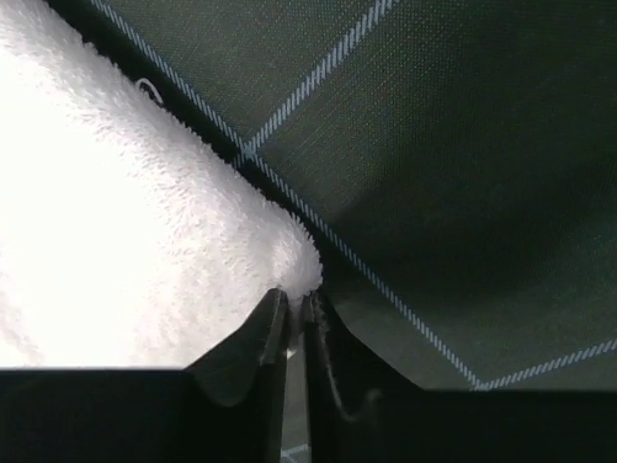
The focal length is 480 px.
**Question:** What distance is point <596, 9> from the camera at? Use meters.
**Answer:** 0.093 m.

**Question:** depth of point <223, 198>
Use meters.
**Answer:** 0.140 m.

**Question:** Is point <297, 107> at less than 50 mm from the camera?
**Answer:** No.

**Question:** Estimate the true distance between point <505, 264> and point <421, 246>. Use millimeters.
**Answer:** 22 mm.

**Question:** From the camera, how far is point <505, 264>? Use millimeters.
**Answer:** 129 mm.

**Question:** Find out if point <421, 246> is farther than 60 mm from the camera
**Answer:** Yes.

